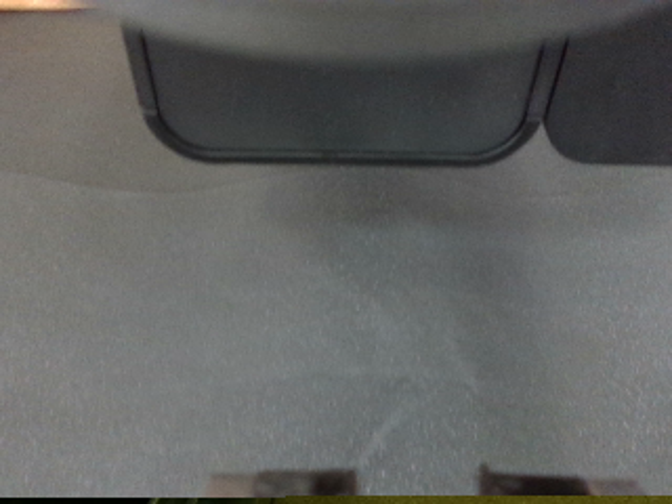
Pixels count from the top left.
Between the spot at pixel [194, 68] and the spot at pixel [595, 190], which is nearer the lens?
Of the spot at pixel [595, 190] and the spot at pixel [194, 68], the camera is closer to the spot at pixel [194, 68].
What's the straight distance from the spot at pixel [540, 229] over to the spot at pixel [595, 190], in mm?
A straight line from the spot at pixel [540, 229] to the spot at pixel [595, 190] would be 51 mm long.
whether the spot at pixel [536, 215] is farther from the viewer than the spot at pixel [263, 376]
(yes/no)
yes
